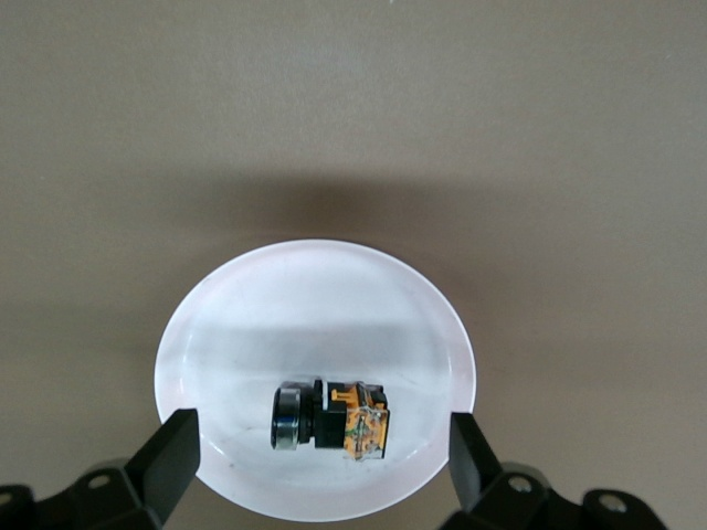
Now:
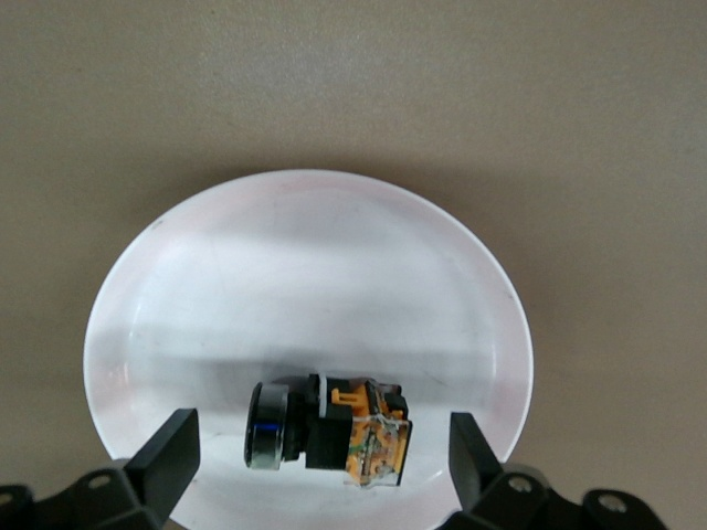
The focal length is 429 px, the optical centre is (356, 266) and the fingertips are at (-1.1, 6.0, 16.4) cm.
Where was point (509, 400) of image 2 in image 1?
[462, 392]
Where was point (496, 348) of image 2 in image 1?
[450, 354]
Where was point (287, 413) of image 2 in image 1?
[300, 409]
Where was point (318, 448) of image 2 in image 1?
[323, 433]
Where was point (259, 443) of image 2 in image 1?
[281, 430]
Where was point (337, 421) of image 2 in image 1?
[336, 412]
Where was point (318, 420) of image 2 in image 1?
[322, 412]
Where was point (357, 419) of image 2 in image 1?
[350, 410]
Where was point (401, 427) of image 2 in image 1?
[382, 415]
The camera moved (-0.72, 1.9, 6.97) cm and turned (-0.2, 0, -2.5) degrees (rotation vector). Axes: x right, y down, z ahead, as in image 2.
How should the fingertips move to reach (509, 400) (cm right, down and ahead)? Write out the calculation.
Match in image 1: (462, 392)
Lens distortion: small
With the camera's turn undone = (462, 392) rotated by (0.2, 0, 2.5) degrees = (456, 395)
Disparity in x = 456 - 509 = -53 px
Pixels from centre = 456 - 356 = 100 px
Depth = (focal length * move right - pixels from centre * move ahead) / disparity = (429 * (-0.72) - 100 * 6.97) / (-53) = (-308.88 - 697) / (-53) = -1005.88 / (-53) = 19.0 cm
Right of the camera = (x - centre x) * depth / focal length = (509 - 356) * 19.0 / 429 = 6.8 cm
Down from the camera = (y - centre y) * depth / focal length = (400 - 266) * 19.0 / 429 = 5.9 cm
Offset = (right, down, depth) - fingertips = (6.8, 5.9, 19.0) - (-1.1, 6.0, 16.4) = (7.9, -0.1, 2.6) cm
Would the fingertips close on that exact spot? no
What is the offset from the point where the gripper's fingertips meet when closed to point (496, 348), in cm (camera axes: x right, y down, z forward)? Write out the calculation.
Match in image 1: (450, 354)
Lens distortion: small
With the camera's turn undone = (450, 354) rotated by (0.2, 0, 2.5) degrees = (446, 356)
Disparity in x = 446 - 496 = -50 px
Pixels from centre = 446 - 356 = 90 px
Depth = (focal length * move right - pixels from centre * move ahead) / disparity = (429 * (-0.72) - 90 * 6.97) / (-50) = (-308.88 - 627.3) / (-50) = -936.18 / (-50) = 18.7 cm
Right of the camera = (x - centre x) * depth / focal length = (496 - 356) * 18.7 / 429 = 6.1 cm
Down from the camera = (y - centre y) * depth / focal length = (348 - 266) * 18.7 / 429 = 3.6 cm
Offset = (right, down, depth) - fingertips = (6.1, 3.6, 18.7) - (-1.1, 6.0, 16.4) = (7.2, -2.4, 2.3) cm
Would the fingertips close on that exact spot? no
